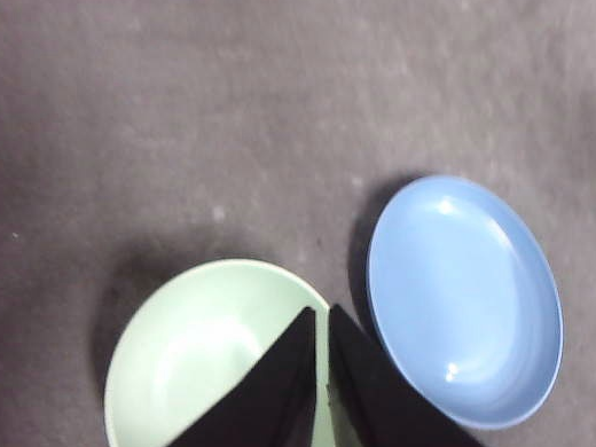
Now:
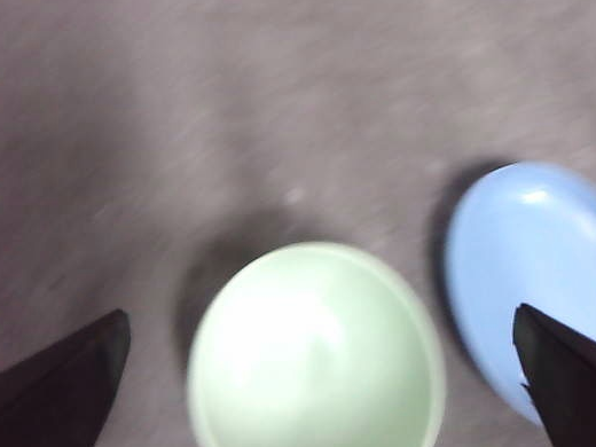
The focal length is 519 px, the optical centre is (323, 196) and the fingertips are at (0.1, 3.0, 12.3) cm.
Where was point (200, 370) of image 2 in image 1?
[116, 393]
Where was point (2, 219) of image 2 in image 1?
out of view
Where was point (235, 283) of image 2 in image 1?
[152, 302]
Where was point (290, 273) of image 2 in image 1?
[210, 290]
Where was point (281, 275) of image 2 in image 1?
[201, 292]
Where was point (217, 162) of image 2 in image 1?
[139, 180]
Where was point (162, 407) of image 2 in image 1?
[79, 435]
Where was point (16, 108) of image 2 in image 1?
out of view
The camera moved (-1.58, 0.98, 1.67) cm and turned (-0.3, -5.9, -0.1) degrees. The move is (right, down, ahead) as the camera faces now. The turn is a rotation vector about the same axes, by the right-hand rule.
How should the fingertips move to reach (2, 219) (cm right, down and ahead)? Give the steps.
Match in image 1: out of view, so can't triangulate
Depth by eye ≈ 28.2 cm
Right of the camera ≈ -17.3 cm
Down from the camera ≈ 1.2 cm
From the fingertips = (right, down, depth) - fingertips = (-17.3, 1.2, 28.2) - (0.1, 3.0, 12.3) = (-17.4, -1.8, 15.9) cm
Between the fingers? no
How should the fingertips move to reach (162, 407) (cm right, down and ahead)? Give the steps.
Match in image 1: (79, 435)
Lens distortion: small, but there's too little parallax to triangulate reliably
Depth by eye ≈ 28.2 cm
Right of the camera = (x - centre x) · depth / focal length = (162 - 323) · 28.2 / 519 = -8.7 cm
Down from the camera = (y - centre y) · depth / focal length = (407 - 196) · 28.2 / 519 = 11.5 cm
From the fingertips = (right, down, depth) - fingertips = (-8.7, 11.5, 28.2) - (0.1, 3.0, 12.3) = (-8.8, 8.5, 15.9) cm
Between the fingers? no
